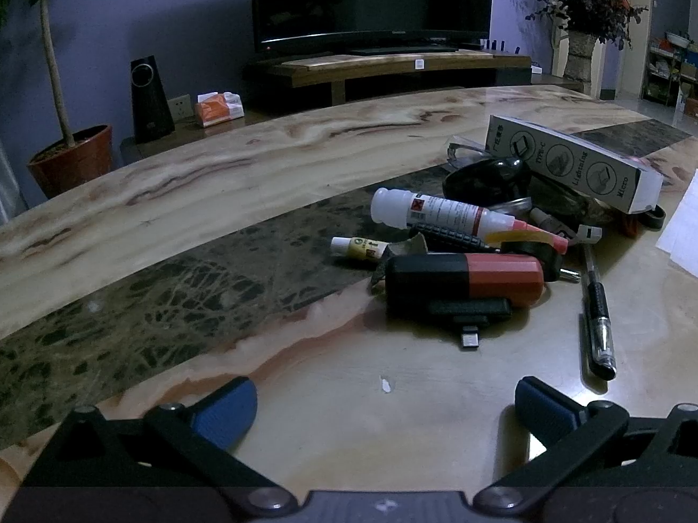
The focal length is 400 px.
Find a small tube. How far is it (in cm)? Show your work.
Position in the image: (360, 249)
Opposite edges: (330, 244), (383, 254)
Span in the image = √((383 - 330)² + (254 - 244)²) = 54 px
Real span ≈ 3.2 cm
Distance from the camera = focal length · real span / span in the image = 400 · 3.2 / 54 = 23.7 cm
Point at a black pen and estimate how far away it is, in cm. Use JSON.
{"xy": [596, 317], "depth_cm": 18.2}
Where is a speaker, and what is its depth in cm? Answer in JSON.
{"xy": [151, 99], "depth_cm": 87.9}
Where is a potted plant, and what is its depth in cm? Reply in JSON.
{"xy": [70, 160], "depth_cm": 64.7}
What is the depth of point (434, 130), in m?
0.455
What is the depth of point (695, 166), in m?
0.442
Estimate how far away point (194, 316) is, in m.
0.195
